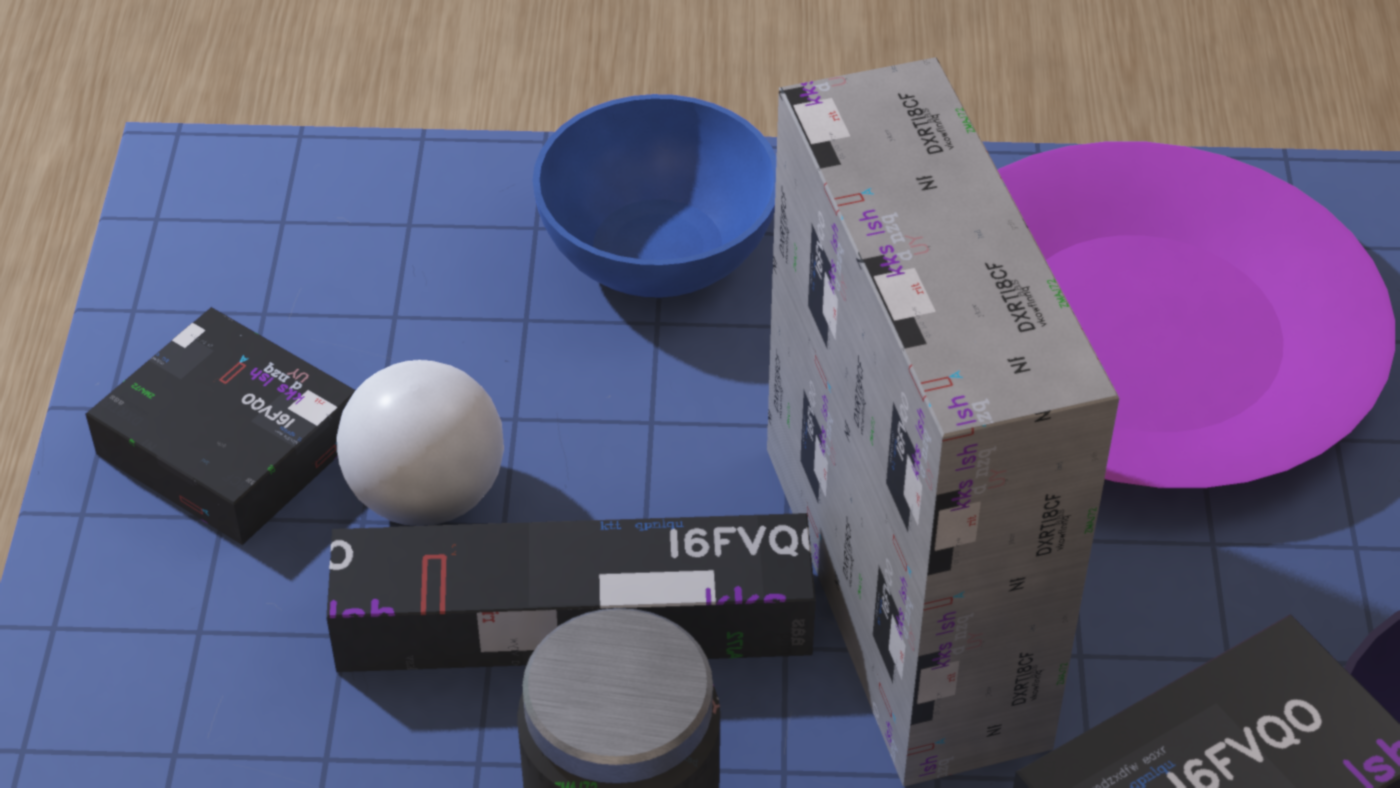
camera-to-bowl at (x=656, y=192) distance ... 1150 millimeters
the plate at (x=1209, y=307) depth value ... 1106 millimeters
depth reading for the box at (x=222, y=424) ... 1029 millimeters
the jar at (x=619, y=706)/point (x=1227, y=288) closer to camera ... the jar at (x=619, y=706)
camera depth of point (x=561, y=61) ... 2449 millimeters
